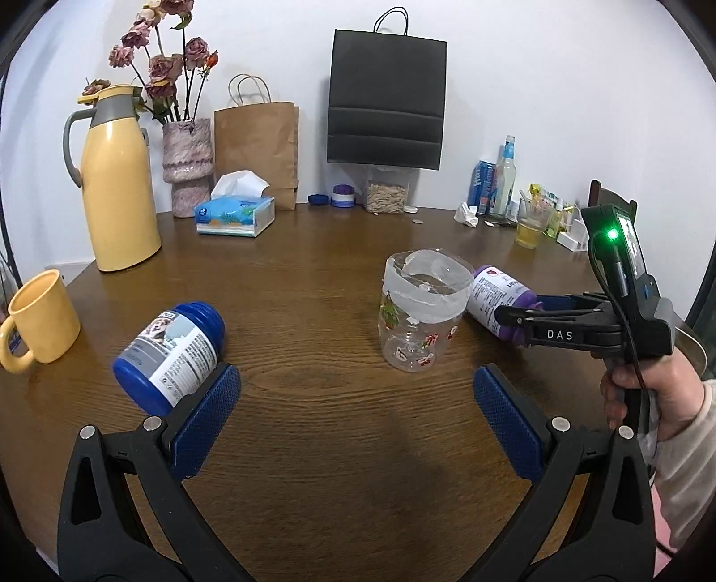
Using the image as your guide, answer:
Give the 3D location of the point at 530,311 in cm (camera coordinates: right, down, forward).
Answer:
(15.3, 2.3, 20.7)

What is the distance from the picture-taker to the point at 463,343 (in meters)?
0.27

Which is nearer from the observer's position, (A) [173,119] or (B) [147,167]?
(B) [147,167]

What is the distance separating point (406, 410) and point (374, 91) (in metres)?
0.58

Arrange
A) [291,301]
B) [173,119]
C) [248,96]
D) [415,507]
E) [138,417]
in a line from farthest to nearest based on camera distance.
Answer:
1. [248,96]
2. [173,119]
3. [291,301]
4. [138,417]
5. [415,507]

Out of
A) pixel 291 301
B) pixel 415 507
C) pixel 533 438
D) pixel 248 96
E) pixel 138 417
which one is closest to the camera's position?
pixel 533 438

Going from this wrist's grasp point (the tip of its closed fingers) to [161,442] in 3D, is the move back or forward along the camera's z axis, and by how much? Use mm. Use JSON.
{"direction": "back", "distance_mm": 75}

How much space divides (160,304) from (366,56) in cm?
59.4

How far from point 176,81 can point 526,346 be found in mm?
778

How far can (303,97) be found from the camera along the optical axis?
22.07 inches

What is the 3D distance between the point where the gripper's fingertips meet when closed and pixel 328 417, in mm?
90

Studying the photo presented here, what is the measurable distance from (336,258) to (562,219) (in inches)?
28.73

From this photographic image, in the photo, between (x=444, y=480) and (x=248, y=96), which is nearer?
(x=444, y=480)

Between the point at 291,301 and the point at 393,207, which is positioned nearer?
the point at 291,301

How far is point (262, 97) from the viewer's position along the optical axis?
1.774ft

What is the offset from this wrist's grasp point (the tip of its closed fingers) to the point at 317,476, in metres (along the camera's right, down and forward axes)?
(-0.025, 0.090, 0.017)

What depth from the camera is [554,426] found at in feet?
0.20

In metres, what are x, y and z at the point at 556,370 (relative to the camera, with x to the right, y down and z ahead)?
(0.219, 0.093, 0.234)

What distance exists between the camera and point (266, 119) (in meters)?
0.53

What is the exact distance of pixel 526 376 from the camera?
0.752 feet

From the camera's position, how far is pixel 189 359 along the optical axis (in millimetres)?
160

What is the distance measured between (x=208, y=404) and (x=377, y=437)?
13.8cm

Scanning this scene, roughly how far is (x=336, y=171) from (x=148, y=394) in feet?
2.19

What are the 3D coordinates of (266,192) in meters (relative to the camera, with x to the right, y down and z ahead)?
(-0.215, -0.222, 0.609)

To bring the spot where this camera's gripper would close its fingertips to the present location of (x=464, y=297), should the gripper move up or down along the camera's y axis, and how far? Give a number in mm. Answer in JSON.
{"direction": "up", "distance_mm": 26}

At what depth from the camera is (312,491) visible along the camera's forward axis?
13.8cm

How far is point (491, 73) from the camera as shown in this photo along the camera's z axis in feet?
1.80
